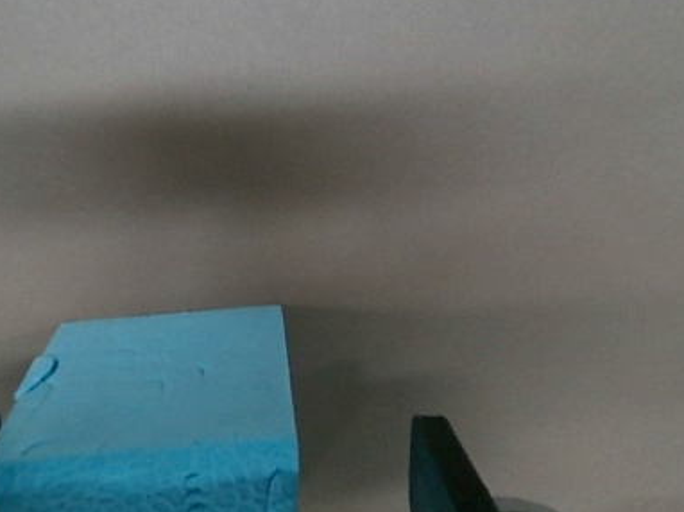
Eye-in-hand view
Please tell me the depth of the blue block as seen from the camera. Roughly 12.6 cm
How much do the fingers need to go left or right to get in line with the blue block? 1.0 cm to the left
